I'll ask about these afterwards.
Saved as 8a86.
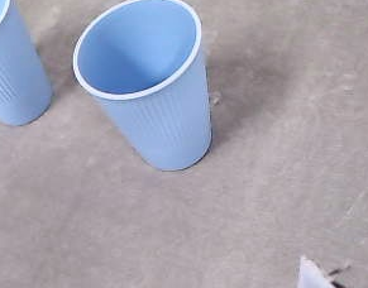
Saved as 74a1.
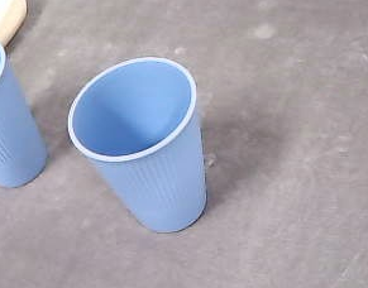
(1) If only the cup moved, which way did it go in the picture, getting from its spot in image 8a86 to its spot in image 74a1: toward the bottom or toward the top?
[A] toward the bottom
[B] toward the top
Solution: A
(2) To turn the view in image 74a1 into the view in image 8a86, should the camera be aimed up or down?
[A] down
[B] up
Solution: A
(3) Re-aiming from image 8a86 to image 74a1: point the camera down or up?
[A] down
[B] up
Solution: B
